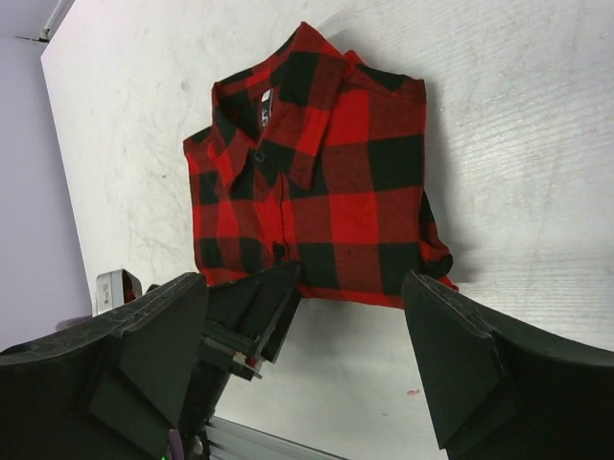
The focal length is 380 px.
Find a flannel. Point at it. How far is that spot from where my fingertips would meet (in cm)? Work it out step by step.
Where the fingertips would meet: at (297, 276), depth: about 14.9 cm
Flannel: at (305, 167), depth: about 29.7 cm
Forward = object depth - fingertip depth = 29.7 - 14.9 = 14.8 cm
Right of the fingertips: about 0.3 cm
Down from the fingertips: about -6.7 cm
Distance = sqrt(forward^2 + right^2 + down^2) = sqrt(14.8^2 + 0.3^2 + (-6.7)^2) = 16.2 cm
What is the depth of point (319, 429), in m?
0.39
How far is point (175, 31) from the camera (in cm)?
46.7
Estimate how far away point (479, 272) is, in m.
0.27
